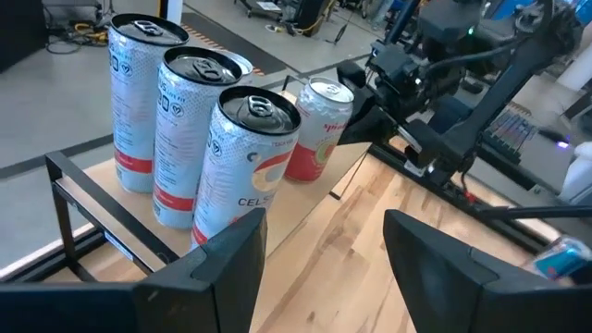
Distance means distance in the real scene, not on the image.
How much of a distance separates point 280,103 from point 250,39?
369.7 centimetres

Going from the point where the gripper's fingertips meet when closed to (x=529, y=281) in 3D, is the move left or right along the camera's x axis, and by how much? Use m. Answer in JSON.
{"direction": "right", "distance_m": 0.035}

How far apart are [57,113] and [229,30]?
7.706 ft

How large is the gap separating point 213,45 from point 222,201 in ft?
10.77

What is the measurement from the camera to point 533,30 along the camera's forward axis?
1.451ft

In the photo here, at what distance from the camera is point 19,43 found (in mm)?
1914

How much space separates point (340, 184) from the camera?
2.182 ft

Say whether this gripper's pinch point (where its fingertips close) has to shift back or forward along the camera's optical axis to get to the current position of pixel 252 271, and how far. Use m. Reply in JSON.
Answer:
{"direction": "back", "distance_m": 0.024}

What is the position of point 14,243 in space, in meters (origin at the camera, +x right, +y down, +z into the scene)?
(-1.080, 0.281, 1.129)

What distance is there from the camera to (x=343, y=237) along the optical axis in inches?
21.65

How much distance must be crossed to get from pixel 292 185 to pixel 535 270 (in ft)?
1.69

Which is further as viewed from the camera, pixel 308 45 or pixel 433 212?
pixel 308 45

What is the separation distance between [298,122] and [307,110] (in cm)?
15.0

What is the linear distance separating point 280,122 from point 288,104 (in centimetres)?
2.2

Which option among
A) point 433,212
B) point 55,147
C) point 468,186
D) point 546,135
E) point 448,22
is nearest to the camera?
point 448,22

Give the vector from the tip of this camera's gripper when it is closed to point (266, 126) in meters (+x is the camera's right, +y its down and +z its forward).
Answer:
(-0.029, -0.045, 0.072)

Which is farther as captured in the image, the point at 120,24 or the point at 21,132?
the point at 21,132

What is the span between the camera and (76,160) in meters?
1.50

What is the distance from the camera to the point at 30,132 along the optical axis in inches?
60.86

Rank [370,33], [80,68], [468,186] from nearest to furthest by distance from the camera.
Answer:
1. [468,186]
2. [80,68]
3. [370,33]

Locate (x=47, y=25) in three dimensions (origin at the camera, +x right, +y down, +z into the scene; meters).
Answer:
(-1.945, -1.119, 2.302)

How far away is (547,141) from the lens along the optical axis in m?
1.19

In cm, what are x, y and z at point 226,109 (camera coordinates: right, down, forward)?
(-4.4, -3.7, 18.3)

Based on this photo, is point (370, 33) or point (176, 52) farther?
point (370, 33)

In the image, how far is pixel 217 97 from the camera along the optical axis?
19.9 cm

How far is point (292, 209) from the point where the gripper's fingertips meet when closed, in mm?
246

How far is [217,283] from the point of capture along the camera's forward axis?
0.06 m
